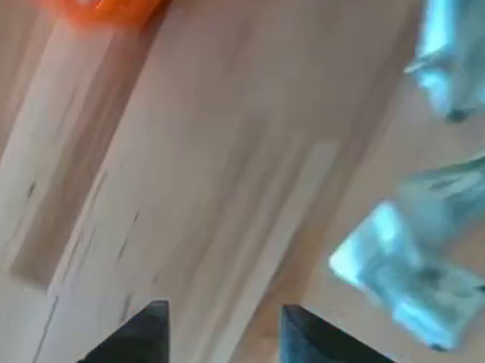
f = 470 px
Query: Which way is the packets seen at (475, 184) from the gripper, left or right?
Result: I'm going with right.
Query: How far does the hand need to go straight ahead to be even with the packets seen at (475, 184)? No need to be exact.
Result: 3 inches more.
